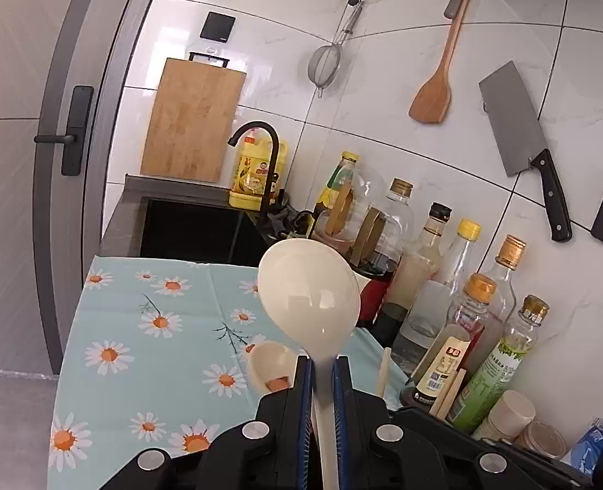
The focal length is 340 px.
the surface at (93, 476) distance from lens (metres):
0.195
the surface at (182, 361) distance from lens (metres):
0.371
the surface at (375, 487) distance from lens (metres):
0.059
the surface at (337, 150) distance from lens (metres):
0.864
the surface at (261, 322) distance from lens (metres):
0.501
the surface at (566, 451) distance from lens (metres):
0.259
